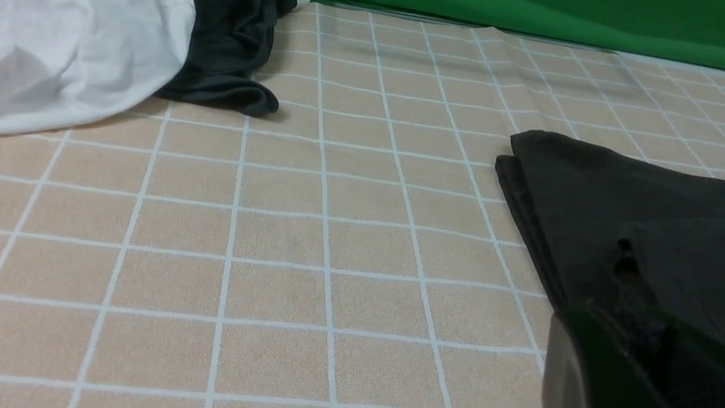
farthest of the spot at (336, 19) and the spot at (360, 331) ... spot at (336, 19)
nearer of the spot at (462, 103) and the spot at (645, 82) ... spot at (462, 103)
the spot at (88, 294) distance from lens (cm) ... 28.9
the spot at (695, 129) camera depth (cm) ... 55.4
measured depth of the spot at (203, 291) (cm) ... 30.4
